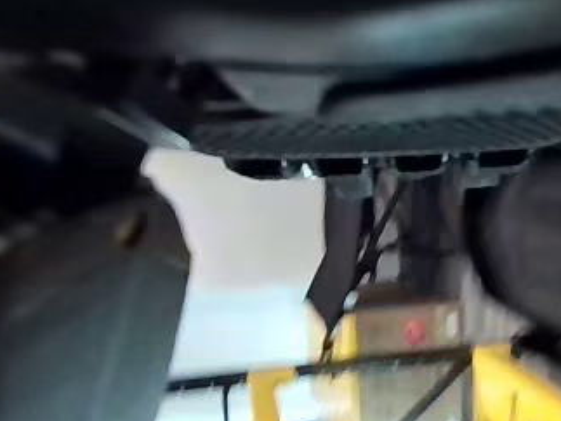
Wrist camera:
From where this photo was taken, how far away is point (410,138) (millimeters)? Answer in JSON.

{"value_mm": 72}

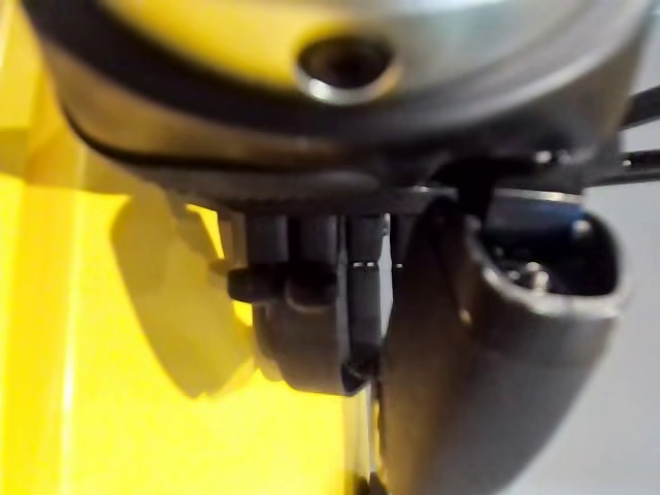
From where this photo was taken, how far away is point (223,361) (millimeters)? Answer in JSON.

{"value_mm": 131}

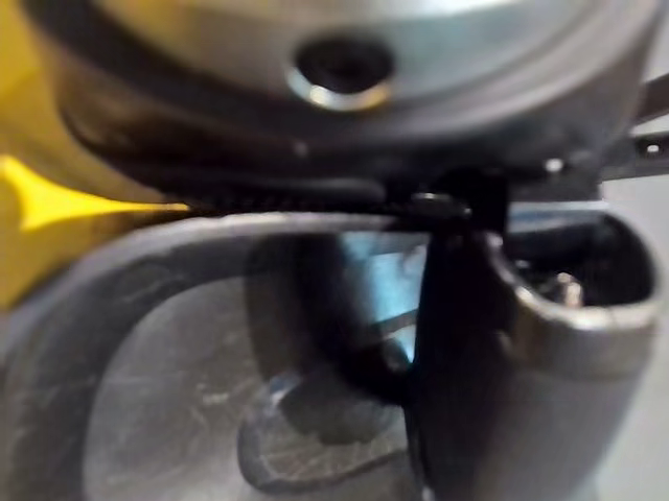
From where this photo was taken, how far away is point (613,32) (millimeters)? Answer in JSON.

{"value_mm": 76}

